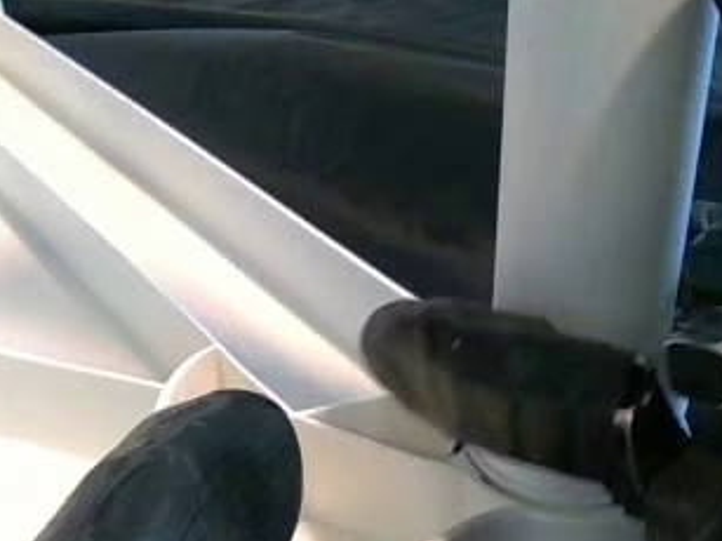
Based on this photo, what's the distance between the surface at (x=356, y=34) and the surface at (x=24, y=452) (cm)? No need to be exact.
The distance is about 31 cm.

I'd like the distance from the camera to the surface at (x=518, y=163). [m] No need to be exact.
The surface at (x=518, y=163) sits about 0.17 m away.

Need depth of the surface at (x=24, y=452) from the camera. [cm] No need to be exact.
23 cm from the camera.

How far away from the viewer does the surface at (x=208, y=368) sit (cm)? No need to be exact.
Estimated at 22 cm.

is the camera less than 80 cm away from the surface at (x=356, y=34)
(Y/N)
Y

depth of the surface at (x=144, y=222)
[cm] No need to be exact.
Maybe 33 cm.

